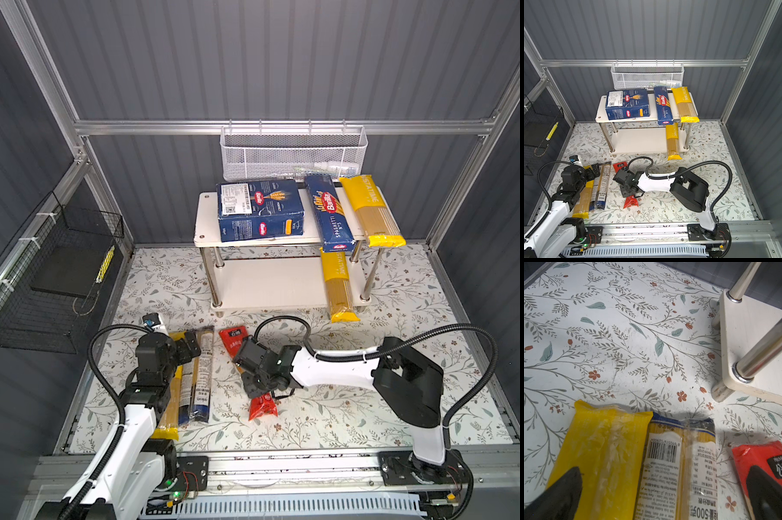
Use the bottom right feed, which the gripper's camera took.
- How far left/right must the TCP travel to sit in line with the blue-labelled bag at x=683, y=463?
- Right 0.9 inches
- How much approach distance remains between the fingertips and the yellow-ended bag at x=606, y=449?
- Approx. 2.3 inches
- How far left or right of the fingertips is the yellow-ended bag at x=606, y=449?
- Left 2.2 inches
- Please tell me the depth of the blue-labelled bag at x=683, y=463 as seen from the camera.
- Approx. 7.2 inches
